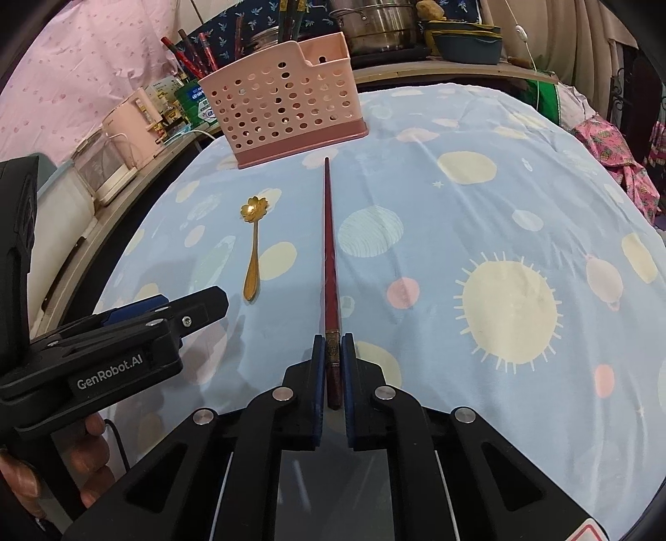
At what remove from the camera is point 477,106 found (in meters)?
0.29

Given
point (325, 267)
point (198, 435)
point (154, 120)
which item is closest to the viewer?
point (198, 435)

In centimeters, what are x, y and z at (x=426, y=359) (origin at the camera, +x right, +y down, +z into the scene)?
(4.4, 3.8, 11.5)

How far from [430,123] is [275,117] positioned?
190 millimetres

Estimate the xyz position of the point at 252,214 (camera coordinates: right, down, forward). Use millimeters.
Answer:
(-75, -60, 225)

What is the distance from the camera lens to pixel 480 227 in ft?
0.49

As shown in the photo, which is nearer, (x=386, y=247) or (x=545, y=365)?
(x=545, y=365)

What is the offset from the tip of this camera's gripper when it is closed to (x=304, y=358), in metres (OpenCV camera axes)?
(-0.017, 0.005, 0.004)

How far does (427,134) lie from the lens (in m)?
0.24

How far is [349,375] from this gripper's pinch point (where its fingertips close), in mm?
42

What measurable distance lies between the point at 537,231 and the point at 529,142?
6.23 inches

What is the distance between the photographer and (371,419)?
0.220ft

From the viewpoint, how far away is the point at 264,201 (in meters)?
0.23

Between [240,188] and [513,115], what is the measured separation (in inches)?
15.55

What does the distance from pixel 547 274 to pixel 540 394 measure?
72 mm

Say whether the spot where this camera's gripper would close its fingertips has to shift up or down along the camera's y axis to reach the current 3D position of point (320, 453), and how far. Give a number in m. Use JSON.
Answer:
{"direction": "down", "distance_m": 0.044}

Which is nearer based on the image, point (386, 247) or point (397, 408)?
point (397, 408)

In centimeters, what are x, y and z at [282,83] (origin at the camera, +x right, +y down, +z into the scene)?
(-6.0, -22.4, 22.6)

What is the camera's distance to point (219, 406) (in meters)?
0.13

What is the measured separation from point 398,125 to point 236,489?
351 millimetres

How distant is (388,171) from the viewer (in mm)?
213

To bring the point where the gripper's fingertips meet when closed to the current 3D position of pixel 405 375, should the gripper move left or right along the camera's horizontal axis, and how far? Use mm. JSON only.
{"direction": "right", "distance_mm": 33}

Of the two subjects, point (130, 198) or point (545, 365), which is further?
point (130, 198)

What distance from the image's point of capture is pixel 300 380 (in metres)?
0.09

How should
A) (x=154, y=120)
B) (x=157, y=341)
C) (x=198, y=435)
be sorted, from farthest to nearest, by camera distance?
(x=154, y=120)
(x=157, y=341)
(x=198, y=435)

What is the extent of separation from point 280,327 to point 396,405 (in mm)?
96

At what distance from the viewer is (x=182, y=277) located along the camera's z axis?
21.1cm
